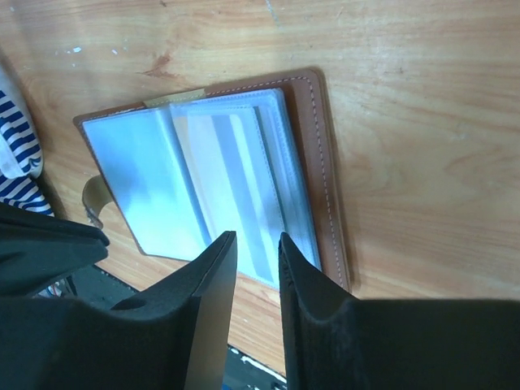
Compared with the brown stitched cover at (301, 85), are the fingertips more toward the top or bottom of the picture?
bottom
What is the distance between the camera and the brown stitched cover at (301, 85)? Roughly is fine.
roughly 13 cm
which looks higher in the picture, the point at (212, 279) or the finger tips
the finger tips
